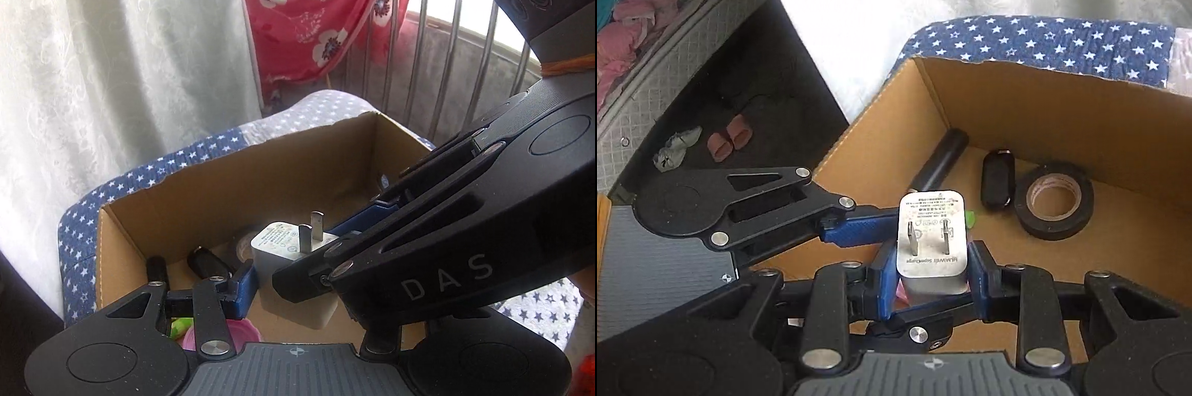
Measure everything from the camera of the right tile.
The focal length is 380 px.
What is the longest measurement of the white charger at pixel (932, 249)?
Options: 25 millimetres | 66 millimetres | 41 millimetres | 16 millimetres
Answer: 41 millimetres
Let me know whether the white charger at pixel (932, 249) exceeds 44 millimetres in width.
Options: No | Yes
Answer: No
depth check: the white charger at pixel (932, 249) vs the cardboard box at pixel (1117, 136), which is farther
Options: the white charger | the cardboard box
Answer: the cardboard box
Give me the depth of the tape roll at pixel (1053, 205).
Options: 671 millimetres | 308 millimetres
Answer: 308 millimetres
